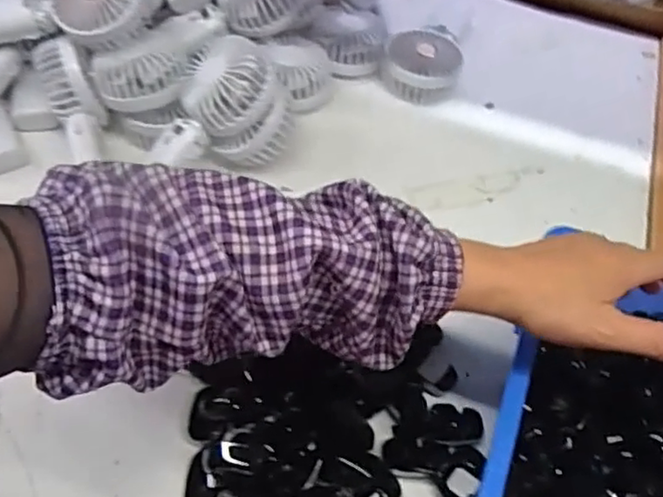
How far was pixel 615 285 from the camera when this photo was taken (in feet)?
1.25

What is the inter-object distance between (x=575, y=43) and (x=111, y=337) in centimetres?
73.1

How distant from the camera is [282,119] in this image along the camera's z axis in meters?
0.60

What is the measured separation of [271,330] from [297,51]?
0.44m

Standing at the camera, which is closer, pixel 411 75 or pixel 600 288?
pixel 600 288

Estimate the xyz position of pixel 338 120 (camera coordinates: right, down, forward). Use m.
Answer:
(0.008, -0.140, 0.702)

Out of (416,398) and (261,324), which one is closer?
(261,324)

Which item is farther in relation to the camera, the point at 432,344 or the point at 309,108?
the point at 309,108

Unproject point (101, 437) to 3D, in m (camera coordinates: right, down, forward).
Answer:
(-0.165, 0.135, 0.460)

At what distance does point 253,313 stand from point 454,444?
8.77 inches

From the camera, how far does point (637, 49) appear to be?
0.81 metres

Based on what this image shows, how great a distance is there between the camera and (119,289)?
0.951 feet

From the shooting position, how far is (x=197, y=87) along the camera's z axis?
0.57 meters

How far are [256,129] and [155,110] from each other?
0.10m

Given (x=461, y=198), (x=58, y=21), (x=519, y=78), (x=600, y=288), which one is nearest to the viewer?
(x=600, y=288)

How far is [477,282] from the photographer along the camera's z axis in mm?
362

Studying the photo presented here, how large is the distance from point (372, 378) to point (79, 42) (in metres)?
0.40

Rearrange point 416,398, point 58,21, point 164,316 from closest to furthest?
point 164,316, point 416,398, point 58,21

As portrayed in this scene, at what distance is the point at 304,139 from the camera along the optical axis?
0.69 m

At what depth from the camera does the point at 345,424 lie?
1.479ft

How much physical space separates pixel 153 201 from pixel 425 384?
28.3 centimetres

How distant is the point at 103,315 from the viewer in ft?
0.95

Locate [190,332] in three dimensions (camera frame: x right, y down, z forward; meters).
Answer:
(-0.068, 0.041, 0.311)
